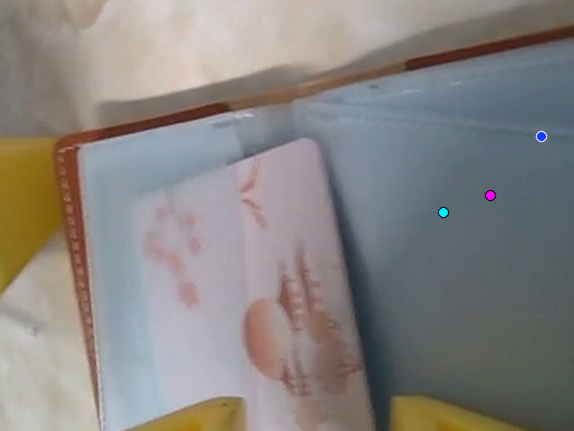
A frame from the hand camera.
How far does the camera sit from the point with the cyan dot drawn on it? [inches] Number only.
3.4
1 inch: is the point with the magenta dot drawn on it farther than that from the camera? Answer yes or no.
yes
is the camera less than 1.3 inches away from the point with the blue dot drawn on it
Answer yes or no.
no
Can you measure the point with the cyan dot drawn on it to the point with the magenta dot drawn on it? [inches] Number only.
0.3
